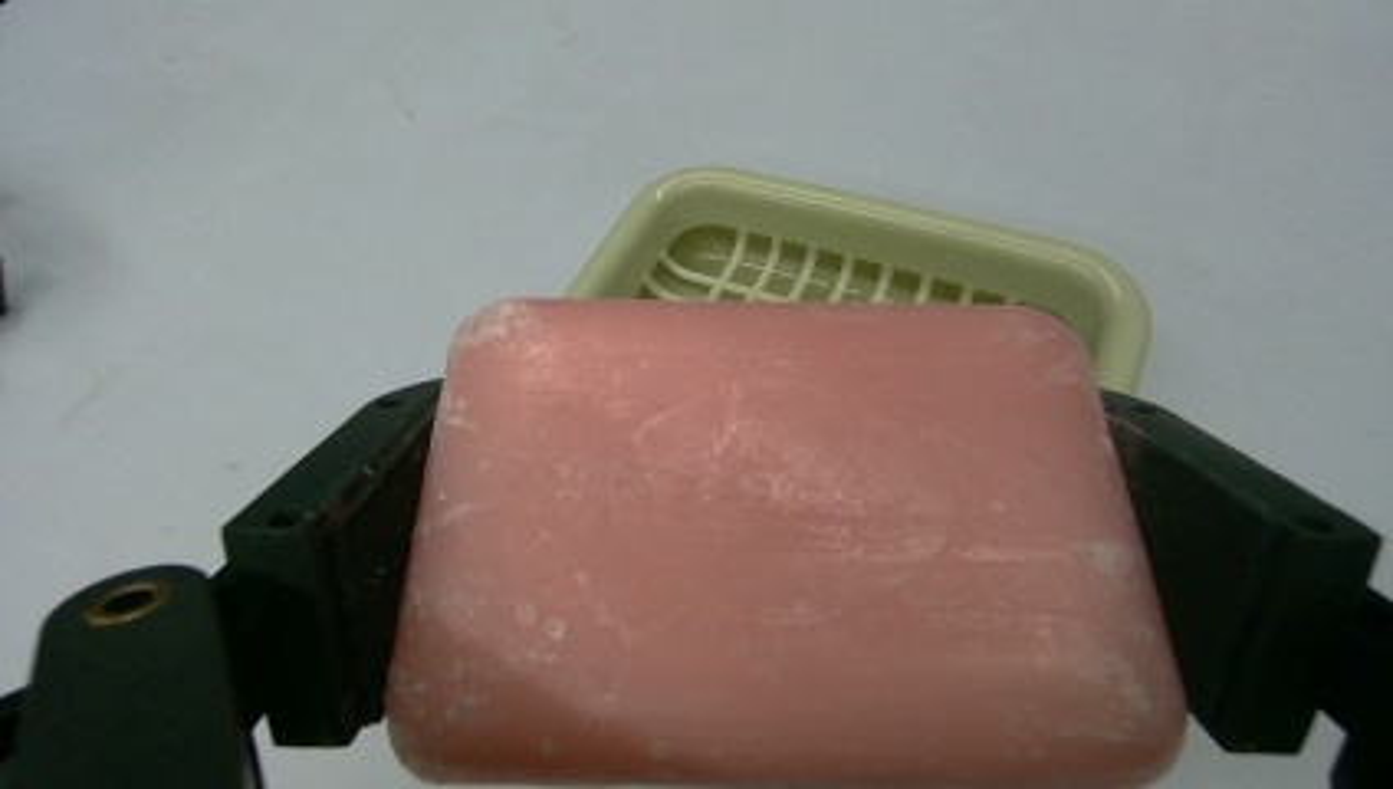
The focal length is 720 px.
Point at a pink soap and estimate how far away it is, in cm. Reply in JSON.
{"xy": [780, 573], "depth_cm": 6.4}
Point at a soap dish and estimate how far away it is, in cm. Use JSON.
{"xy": [727, 235], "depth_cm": 19.0}
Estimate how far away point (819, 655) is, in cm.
6.1
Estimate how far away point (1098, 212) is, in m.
0.198
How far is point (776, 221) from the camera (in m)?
0.181
